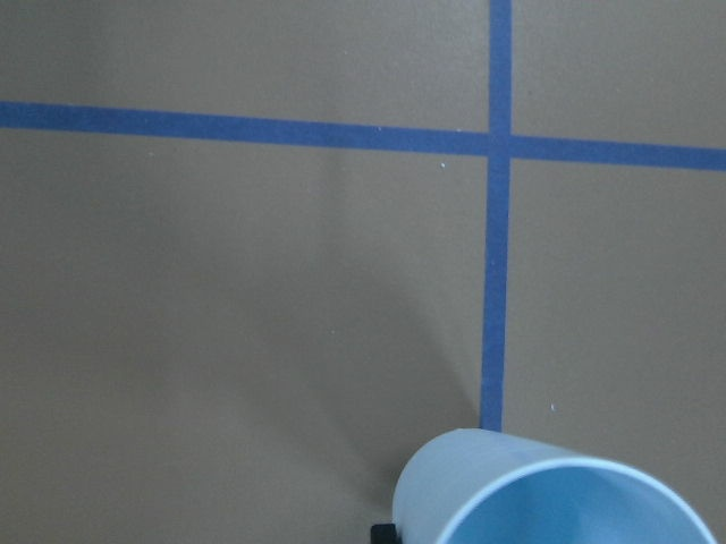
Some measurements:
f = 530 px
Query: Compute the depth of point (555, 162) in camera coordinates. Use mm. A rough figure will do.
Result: 228
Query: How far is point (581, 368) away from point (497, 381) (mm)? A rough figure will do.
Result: 39
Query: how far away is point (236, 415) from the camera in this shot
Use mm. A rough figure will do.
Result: 211
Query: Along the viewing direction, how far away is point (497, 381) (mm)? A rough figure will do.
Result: 225
